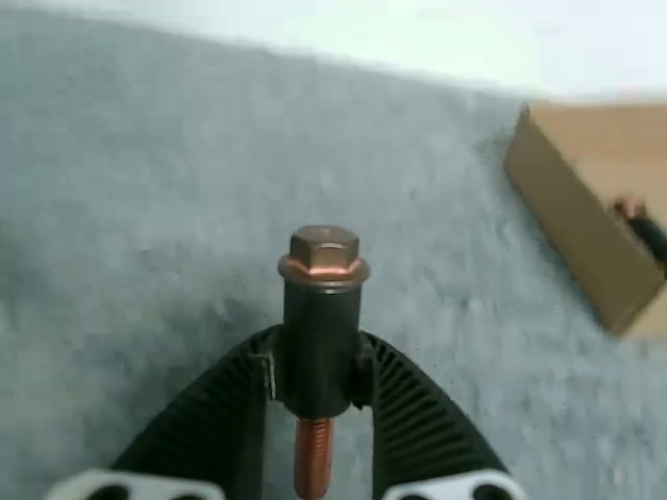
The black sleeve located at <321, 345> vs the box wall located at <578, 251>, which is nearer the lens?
The black sleeve
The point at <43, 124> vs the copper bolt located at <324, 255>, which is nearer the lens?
The copper bolt located at <324, 255>
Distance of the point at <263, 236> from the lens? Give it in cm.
27.1cm
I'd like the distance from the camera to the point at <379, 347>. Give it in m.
0.119m
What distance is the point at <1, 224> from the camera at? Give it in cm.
27.0cm
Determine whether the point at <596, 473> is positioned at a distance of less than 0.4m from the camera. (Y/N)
Y
